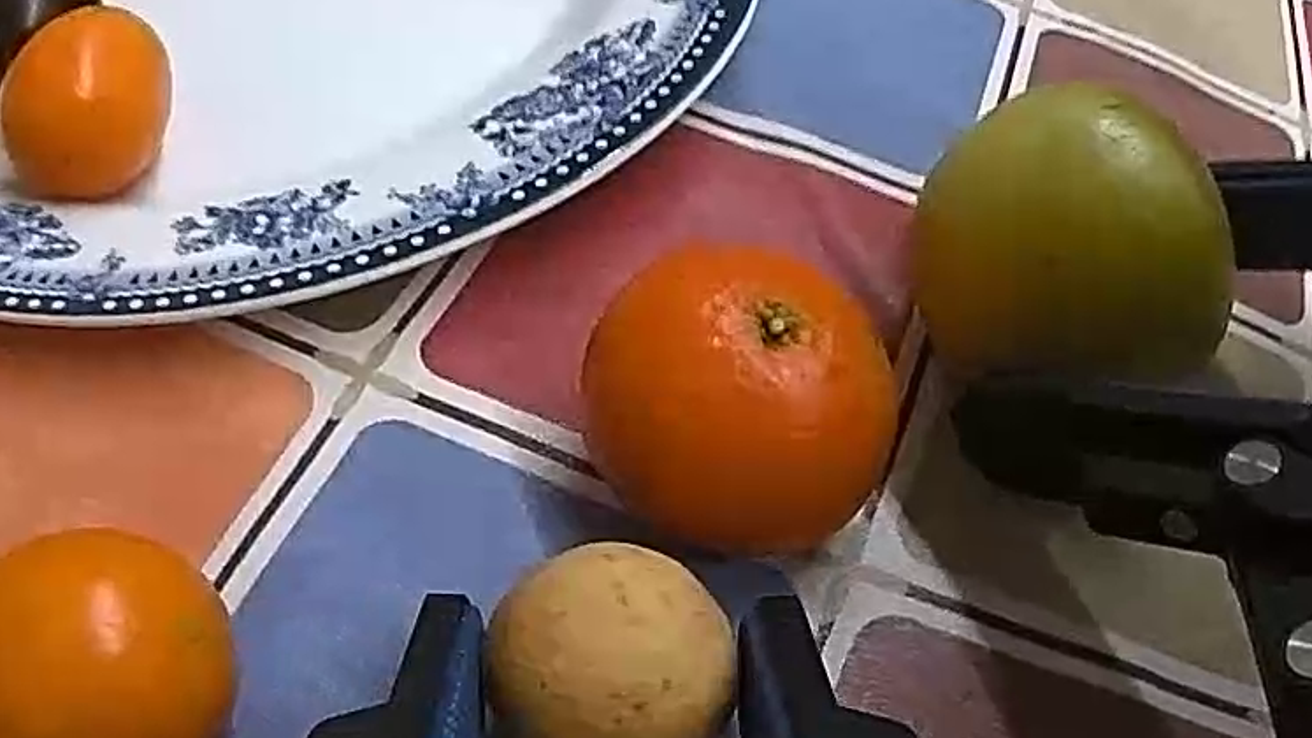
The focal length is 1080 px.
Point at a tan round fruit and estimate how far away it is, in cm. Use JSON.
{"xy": [606, 654], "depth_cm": 10.5}
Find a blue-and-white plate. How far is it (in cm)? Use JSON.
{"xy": [382, 99], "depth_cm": 19.2}
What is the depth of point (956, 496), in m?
0.153
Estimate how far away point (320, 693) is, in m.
0.130
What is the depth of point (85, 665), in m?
0.105
